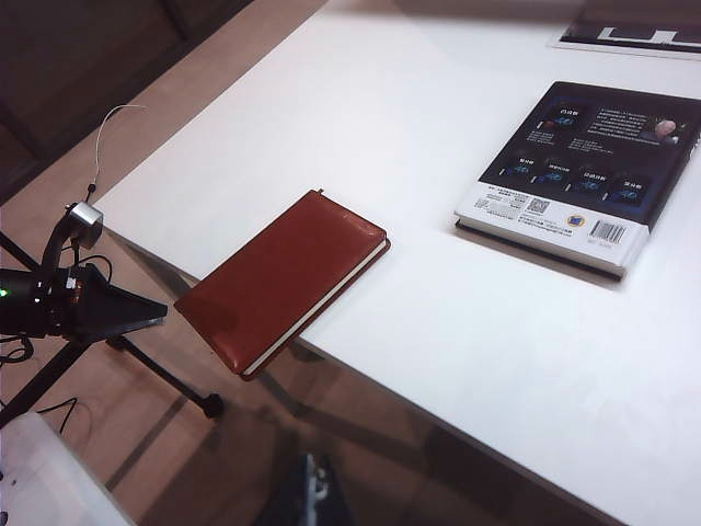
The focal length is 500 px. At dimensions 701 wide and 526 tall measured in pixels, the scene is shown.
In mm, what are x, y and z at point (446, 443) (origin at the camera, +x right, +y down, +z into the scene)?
(207, 421, 1157)

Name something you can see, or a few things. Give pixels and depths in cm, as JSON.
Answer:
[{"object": "tripod", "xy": [171, 378], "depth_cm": 138.5}, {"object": "red book", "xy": [287, 281], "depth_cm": 54.7}, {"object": "black book", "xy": [586, 164], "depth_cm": 52.6}]

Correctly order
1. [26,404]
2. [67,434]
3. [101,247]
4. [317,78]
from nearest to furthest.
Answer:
[317,78] < [26,404] < [67,434] < [101,247]

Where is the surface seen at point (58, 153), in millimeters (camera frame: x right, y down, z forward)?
(-1597, -575, 2680)

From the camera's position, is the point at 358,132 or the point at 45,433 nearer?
the point at 45,433

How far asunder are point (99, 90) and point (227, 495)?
7.930 ft

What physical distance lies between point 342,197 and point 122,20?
276.0cm

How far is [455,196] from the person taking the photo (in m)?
0.59

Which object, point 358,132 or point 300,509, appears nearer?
point 300,509

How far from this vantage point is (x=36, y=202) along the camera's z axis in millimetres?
2454

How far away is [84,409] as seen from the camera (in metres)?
1.54

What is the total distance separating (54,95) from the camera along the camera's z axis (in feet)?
8.51

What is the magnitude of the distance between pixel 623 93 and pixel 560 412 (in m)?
0.39

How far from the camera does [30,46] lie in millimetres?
2438

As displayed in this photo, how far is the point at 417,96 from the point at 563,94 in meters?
0.21

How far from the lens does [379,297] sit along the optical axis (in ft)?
1.72

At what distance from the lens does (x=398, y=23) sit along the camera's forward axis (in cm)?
89.3

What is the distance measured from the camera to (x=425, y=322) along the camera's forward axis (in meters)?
0.49
